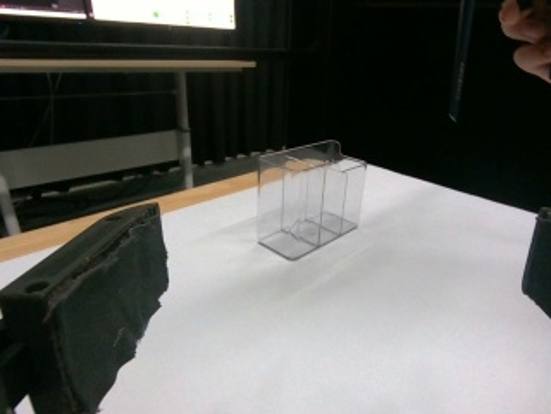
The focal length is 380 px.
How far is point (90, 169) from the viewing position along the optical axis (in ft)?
5.74

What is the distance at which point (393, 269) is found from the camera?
390mm

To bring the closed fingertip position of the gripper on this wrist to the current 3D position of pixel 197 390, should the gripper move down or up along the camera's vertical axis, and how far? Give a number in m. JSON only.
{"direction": "down", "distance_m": 0.115}

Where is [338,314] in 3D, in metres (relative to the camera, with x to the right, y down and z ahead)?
(0.056, 0.094, 0.324)

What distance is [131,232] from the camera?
0.261ft

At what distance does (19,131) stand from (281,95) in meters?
1.71

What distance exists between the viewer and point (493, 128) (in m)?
1.09

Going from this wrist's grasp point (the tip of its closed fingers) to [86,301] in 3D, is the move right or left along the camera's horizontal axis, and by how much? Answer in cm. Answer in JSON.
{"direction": "left", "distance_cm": 5.1}

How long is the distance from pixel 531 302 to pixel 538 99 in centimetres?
88.7

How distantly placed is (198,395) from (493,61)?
47.55 inches

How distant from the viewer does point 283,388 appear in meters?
0.26

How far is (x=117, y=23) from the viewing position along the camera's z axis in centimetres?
156.5

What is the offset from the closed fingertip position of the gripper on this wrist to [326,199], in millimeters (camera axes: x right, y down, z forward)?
(36, -16, 297)

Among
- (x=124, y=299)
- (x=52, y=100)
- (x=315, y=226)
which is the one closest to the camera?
(x=124, y=299)

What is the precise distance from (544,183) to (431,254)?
2.668 feet

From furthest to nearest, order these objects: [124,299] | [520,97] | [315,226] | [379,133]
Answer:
[379,133] > [520,97] > [315,226] > [124,299]

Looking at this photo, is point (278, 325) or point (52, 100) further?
point (52, 100)

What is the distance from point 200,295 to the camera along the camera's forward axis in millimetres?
347

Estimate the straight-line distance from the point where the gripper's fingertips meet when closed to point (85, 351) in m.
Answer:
0.07

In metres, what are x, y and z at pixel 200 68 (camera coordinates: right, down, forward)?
(-0.269, -0.506, 1.392)

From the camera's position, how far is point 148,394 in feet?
0.83

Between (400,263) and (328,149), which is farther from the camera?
(328,149)

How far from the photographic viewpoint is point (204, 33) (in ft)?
6.18

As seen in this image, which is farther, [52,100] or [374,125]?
[52,100]

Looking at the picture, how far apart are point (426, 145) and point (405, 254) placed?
98.7 centimetres

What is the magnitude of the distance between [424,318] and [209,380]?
18.8cm

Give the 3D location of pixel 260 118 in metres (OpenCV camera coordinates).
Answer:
(-0.103, -0.667, 2.835)
